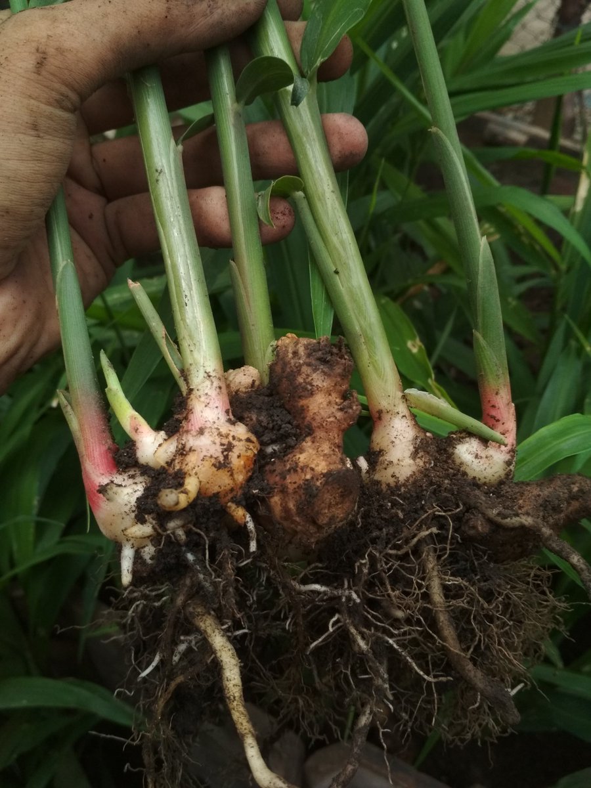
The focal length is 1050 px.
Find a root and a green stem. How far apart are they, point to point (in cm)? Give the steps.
Root: at (456, 647), depth: about 29.4 cm
Green stem: at (178, 241), depth: about 30.8 cm
Gap across the image: about 14.0 cm
Depth gap = 30.8 - 29.4 = 1.4 cm
Straight-line distance = sqrt(gap across the image^2 + depth gap^2) = sqrt(14.0^2 + 1.4^2) = 14.1 cm
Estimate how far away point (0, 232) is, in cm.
32.2
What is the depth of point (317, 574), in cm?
31.5
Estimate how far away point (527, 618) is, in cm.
32.1
